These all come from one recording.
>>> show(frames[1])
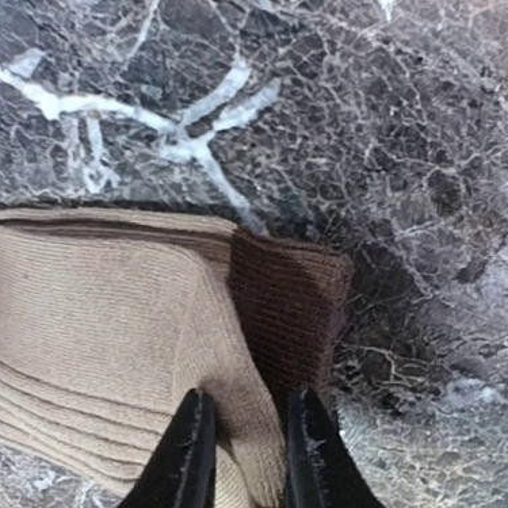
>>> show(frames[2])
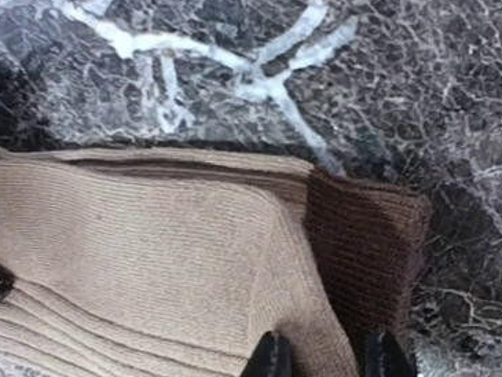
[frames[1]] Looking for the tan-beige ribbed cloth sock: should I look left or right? left
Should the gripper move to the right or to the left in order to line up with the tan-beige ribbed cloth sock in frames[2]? left
